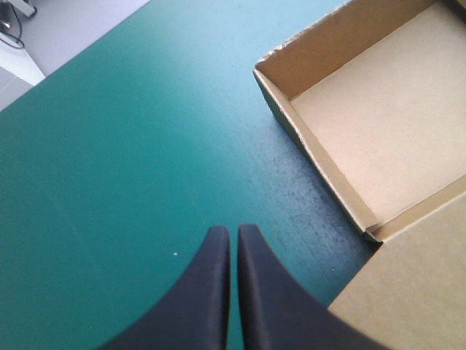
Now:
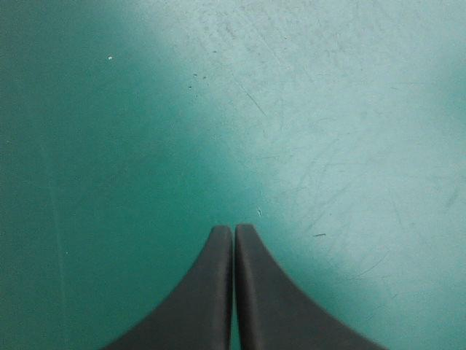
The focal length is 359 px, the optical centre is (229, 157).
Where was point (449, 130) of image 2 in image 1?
out of view
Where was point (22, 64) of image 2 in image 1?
[98, 258]
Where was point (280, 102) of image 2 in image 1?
hidden
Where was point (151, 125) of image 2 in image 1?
hidden
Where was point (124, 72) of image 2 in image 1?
hidden
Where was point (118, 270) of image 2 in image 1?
out of view
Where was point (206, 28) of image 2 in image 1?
hidden
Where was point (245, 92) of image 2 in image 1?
hidden
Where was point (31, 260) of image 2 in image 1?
out of view
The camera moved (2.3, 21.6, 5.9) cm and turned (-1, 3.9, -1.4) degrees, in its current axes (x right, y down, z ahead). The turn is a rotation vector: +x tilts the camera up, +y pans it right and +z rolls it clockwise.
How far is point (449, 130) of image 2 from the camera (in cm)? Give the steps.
Same point in image 1: out of view, so can't triangulate
Estimated depth ≈ 27.6 cm
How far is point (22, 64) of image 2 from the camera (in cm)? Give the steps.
Same point in image 1: (98, 258)
Lens distortion: small
Corrected for the turn = (98, 258) rotated by (1, -3.9, 1.4) degrees = (68, 250)
Shift in y = 250 - 64 = 186 px
Pixels from centre = 250 - 157 = 93 px
Depth = (focal length * move down - pixels from centre * move ahead) / shift = (359 * 21.6 - 93 * 5.9) / 186 = (7754.4 - 548.7) / 186 = 7205.7 / 186 = 38.7 cm
